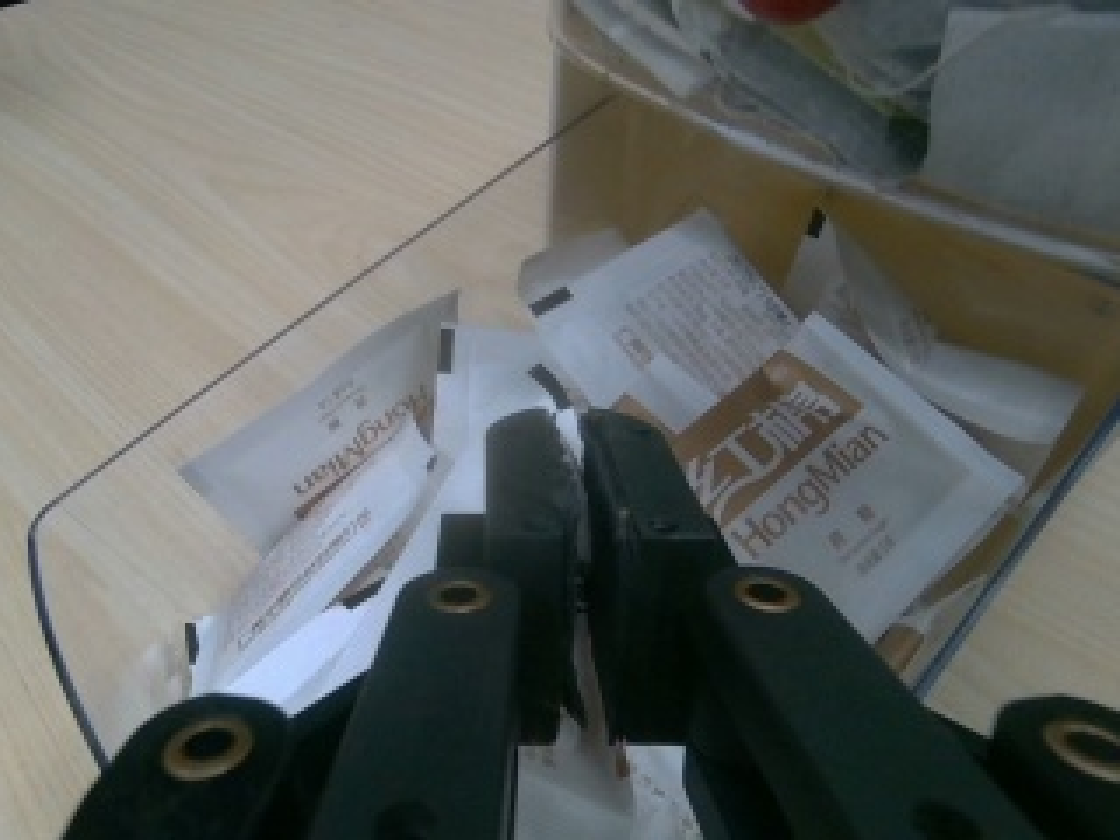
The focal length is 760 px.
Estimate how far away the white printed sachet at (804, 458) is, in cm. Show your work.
Real size ≈ 4.7 cm
Opposite edges: (728, 397), (941, 568)
Size in pixels = √((941 - 728)² + (568 - 397)²) = 273 px
Depth = focal length × real size / size in pixels = 760 × 4.7 / 273 = 13.1 cm
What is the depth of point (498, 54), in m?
0.402
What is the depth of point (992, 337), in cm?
14.8
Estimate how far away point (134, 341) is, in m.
0.253
